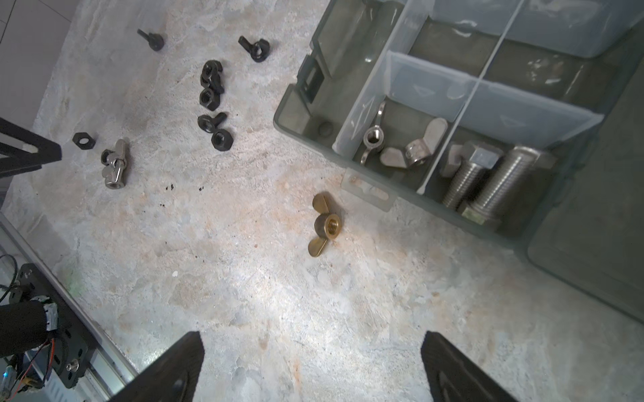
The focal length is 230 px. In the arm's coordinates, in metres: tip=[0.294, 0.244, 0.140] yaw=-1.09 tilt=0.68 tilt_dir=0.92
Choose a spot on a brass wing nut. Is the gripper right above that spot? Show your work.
Brass wing nut: at (327, 223)
Spot straight below the gripper: (351, 290)
Gap right in the picture: about -0.017 m
Gap up in the picture: about 0.056 m
Picture right, in the arm's axes = (cos(yaw), sin(yaw)) = (cos(-1.09), sin(-1.09)) = (0.462, -0.887)
Picture up, in the arm's axes = (-sin(yaw), cos(yaw)) = (0.887, 0.462)
Move = gap right * picture right + gap up * picture up = -0.017 * (0.462, -0.887) + 0.056 * (0.887, 0.462) = (0.042, 0.041) m
New position = tip + move = (0.294, 0.244) + (0.042, 0.041) = (0.336, 0.285) m
Distance to move = sqrt(0.042^2 + 0.041^2) = 0.059 m
Lined up (within 0.02 m)? 0.059 >= 0.02, so no
